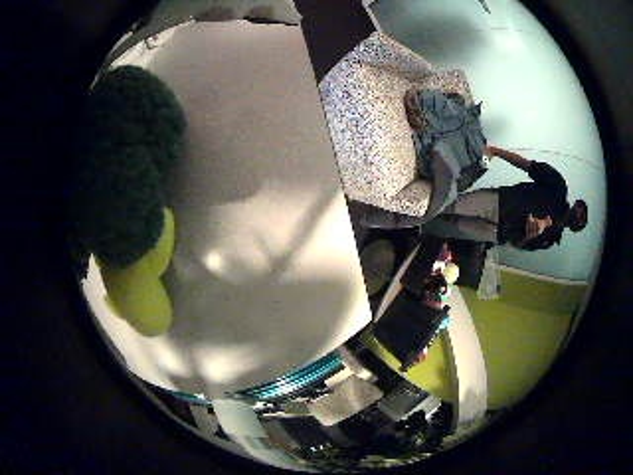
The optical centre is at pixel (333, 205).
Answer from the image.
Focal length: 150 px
distance from camera to the spot at (448, 157)? Use a full sentence. In this image, the depth of the spot at (448, 157) is roughly 66.3 cm.
Estimate depth: the spot at (420, 212). Use a full sentence. Relative to the camera, the spot at (420, 212) sits at a depth of 58.2 cm.
how far away is the spot at (400, 139) from the camera in this shot
Use a full sentence. The spot at (400, 139) is at a depth of 67.8 cm.
